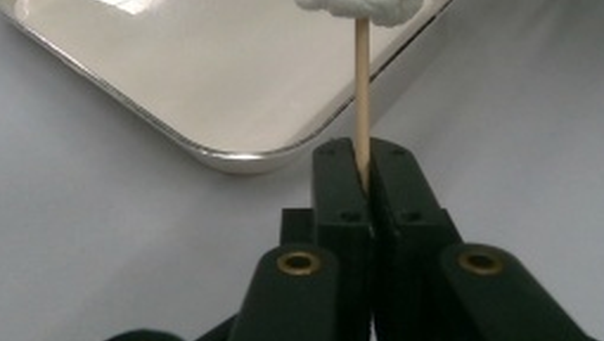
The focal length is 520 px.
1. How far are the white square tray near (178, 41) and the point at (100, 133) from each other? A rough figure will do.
Looks like 2 inches.
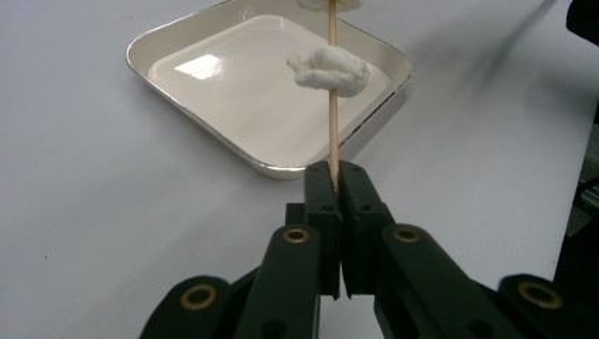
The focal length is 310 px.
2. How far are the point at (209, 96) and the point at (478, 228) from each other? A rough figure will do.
Looks like 7 inches.
